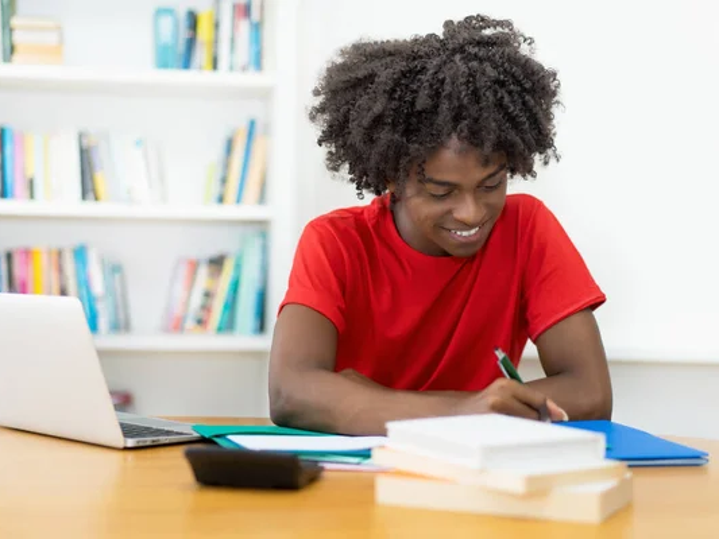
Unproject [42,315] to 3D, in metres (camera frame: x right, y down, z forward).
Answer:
(-0.41, 0.06, 1.35)

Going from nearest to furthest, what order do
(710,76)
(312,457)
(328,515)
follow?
(328,515), (312,457), (710,76)

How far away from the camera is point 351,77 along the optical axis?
1.85 metres

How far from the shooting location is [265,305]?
284 centimetres

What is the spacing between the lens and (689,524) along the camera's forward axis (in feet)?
3.15

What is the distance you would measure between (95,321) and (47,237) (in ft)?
1.07

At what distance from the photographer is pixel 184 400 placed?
3029mm

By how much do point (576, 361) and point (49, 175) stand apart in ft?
5.35

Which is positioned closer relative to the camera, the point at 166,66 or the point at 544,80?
the point at 544,80

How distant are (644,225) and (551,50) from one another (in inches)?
19.7

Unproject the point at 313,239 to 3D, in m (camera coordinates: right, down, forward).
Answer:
(-0.08, -0.05, 1.87)

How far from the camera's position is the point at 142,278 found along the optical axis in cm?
298

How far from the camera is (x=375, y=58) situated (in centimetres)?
186

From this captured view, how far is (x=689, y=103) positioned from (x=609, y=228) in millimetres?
369

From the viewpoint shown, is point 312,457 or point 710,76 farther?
point 710,76

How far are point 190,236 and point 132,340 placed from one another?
0.39 meters

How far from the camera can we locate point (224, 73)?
9.01ft

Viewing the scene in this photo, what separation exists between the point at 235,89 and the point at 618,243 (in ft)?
3.54

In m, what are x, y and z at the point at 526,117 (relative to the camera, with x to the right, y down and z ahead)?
(0.28, -0.26, 1.78)

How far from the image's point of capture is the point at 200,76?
2739 millimetres

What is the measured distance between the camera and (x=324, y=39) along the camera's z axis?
2786mm

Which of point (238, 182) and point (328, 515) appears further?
point (238, 182)

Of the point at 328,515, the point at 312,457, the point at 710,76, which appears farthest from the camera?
the point at 710,76
